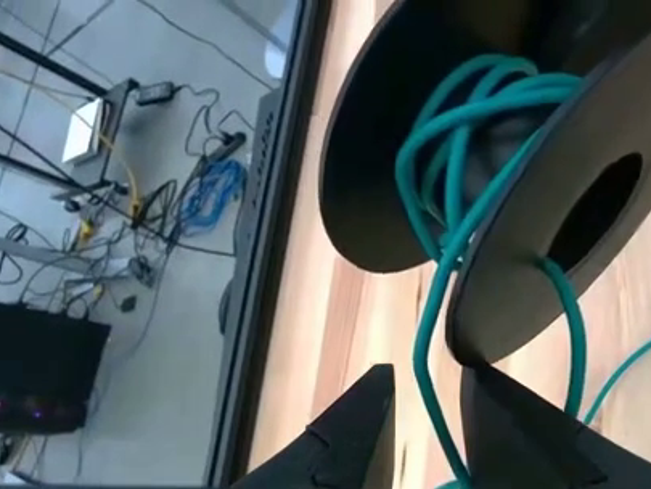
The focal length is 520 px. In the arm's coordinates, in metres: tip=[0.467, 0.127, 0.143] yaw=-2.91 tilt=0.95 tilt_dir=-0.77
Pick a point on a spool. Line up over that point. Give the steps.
Spool: at (645, 49)
Going straight down, the gripper lands at: (622, 449)
Error right in the picture ≈ 0.055 m
Error up in the picture ≈ 0.035 m
Picture right, in the arm's axes = (cos(yaw), sin(yaw)) = (cos(-2.91), sin(-2.91)) = (-0.973, -0.230)
Picture up, in the arm's axes = (-sin(yaw), cos(yaw)) = (0.230, -0.973)
Move = error right · picture right + error up · picture up = 0.055 · (-0.973, -0.230) + 0.035 · (0.230, -0.973) = (-0.045, -0.047) m
Target = tip + move = (0.467, 0.127) + (-0.045, -0.047) = (0.422, 0.080) m
Distance to move = √((-0.045)² + (-0.047)²) = 0.065 m
Already lined up (within 0.02 m)? 0.065 ≥ 0.02, so no
